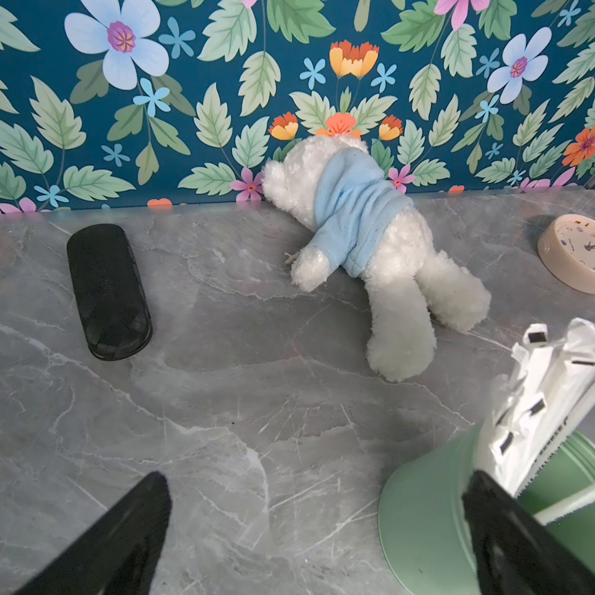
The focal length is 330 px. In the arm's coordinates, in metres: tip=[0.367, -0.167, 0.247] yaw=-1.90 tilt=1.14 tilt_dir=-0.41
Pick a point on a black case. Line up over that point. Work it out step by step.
Black case: pixel (107, 299)
Spot straight below the gripper: (276, 547)
Error right in the image: about -0.187 m
Error up in the image: about 0.190 m
Image right, in the arm's axes = (cos(yaw), sin(yaw)) = (cos(-1.90), sin(-1.90)) = (-0.323, -0.946)
Image up, in the arm's axes = (-sin(yaw), cos(yaw)) = (0.946, -0.323)
Move = error right * image right + error up * image up = -0.187 * (-0.323, -0.946) + 0.190 * (0.946, -0.323) = (0.240, 0.116) m
New position = tip + move = (0.367, -0.167) + (0.240, 0.116) = (0.607, -0.051) m
Distance to move = sqrt(0.240^2 + 0.116^2) = 0.267 m
Lined up to begin with (within 0.02 m)? 0.267 >= 0.02, so no
